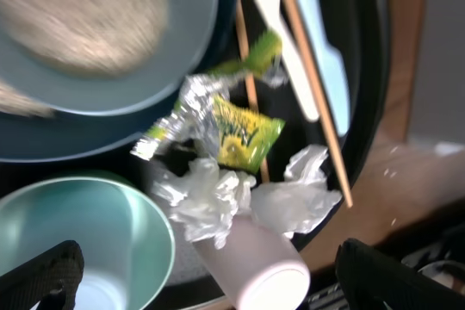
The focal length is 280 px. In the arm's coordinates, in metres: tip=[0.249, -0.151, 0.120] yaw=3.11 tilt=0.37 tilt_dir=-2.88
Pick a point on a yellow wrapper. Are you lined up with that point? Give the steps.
Yellow wrapper: at (249, 130)
Where the gripper would land: (152, 152)
Error right in the image ≈ 0.077 m
Error up in the image ≈ 0.007 m
Image right, in the arm's axes = (cos(yaw), sin(yaw)) = (cos(3.11), sin(3.11)) = (-1.000, 0.032)
Image up, in the arm's axes = (-sin(yaw), cos(yaw)) = (-0.032, -1.000)
Move = error right · image right + error up · image up = 0.077 · (-1.000, 0.032) + 0.007 · (-0.032, -1.000) = (-0.077, -0.005) m
Target = tip + move = (0.249, -0.151) + (-0.077, -0.005) = (0.172, -0.156) m
Length of the move = √((-0.077)² + (-0.005)²) = 0.077 m
Lined up (within 0.02 m)? 0.077 ≥ 0.02, so no
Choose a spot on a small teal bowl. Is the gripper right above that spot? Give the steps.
Small teal bowl: at (84, 207)
Where the gripper would land: (152, 152)
Error right in the image ≈ -0.046 m
Error up in the image ≈ -0.025 m
Image right, in the arm's axes = (cos(yaw), sin(yaw)) = (cos(3.11), sin(3.11)) = (-1.000, 0.032)
Image up, in the arm's axes = (-sin(yaw), cos(yaw)) = (-0.032, -1.000)
Move = error right · image right + error up · image up = -0.046 · (-1.000, 0.032) + (-0.025) · (-0.032, -1.000) = (0.047, 0.024) m
Target = tip + move = (0.249, -0.151) + (0.047, 0.024) = (0.296, -0.127) m
Length of the move = √(0.047² + 0.024²) = 0.053 m
Lined up (within 0.02 m)? 0.053 ≥ 0.02, so no
